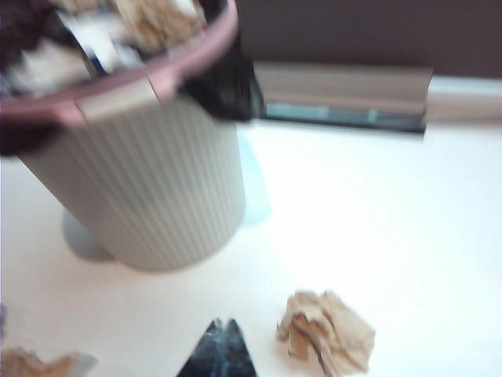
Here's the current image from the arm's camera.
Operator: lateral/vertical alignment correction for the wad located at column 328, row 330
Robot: 7.0cm right and 18.8cm down.
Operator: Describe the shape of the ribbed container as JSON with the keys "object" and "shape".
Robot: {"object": "ribbed container", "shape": "round, tapering toward the base"}
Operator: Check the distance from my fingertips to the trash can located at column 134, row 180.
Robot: roughly 22.1cm
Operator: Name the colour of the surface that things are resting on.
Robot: White
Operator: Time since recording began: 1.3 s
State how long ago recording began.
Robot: 1.3 s
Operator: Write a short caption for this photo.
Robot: Full bin and crumpled paper
